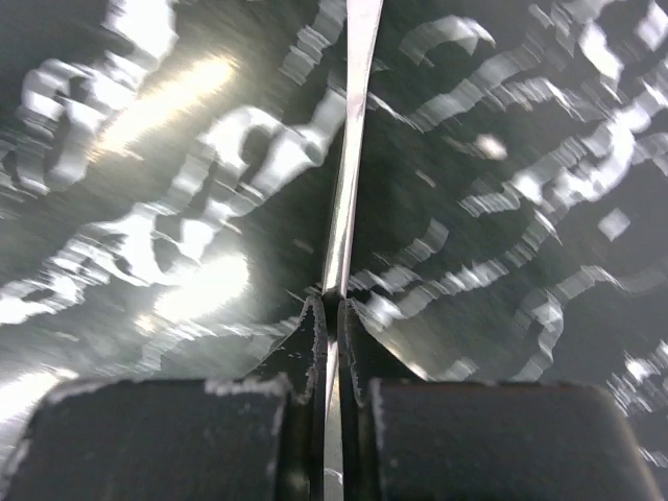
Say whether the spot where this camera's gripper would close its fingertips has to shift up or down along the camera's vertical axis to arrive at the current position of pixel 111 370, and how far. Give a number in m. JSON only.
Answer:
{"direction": "down", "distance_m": 0.024}

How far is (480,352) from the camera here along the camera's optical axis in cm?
16.5

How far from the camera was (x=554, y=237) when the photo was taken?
0.510ft

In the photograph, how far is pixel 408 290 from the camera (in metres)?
0.155

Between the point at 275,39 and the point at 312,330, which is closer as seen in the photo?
the point at 312,330

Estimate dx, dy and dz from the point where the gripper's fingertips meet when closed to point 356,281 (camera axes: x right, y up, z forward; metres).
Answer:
(0.009, 0.010, 0.003)

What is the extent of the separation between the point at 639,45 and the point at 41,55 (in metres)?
0.197

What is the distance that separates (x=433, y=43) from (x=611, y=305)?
125 mm

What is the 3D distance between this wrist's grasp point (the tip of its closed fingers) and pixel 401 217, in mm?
41

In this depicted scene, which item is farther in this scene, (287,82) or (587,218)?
(587,218)

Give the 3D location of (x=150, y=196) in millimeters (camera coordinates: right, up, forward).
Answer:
(-63, 20, 137)

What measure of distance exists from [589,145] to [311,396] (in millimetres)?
142

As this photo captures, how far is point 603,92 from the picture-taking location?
0.144m

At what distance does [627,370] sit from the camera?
0.572 feet

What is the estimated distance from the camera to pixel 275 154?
0.452 ft

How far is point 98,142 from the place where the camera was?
131mm

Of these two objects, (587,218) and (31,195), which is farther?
(587,218)

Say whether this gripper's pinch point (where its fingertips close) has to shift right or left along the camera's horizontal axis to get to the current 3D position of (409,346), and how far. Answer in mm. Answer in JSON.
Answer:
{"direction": "right", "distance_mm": 30}

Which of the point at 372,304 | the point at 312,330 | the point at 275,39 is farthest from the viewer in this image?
the point at 372,304

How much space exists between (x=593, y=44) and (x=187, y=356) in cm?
18.2

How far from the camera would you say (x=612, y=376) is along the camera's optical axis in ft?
0.572

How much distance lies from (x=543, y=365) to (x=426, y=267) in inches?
2.72

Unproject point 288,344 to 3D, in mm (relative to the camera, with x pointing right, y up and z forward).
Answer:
(-12, -21, 97)

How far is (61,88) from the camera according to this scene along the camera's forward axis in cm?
12.6

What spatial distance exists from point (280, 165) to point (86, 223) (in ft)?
0.225

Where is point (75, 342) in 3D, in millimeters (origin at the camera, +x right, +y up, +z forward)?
(-95, -32, 147)

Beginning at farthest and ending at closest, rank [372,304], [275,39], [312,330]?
1. [372,304]
2. [275,39]
3. [312,330]
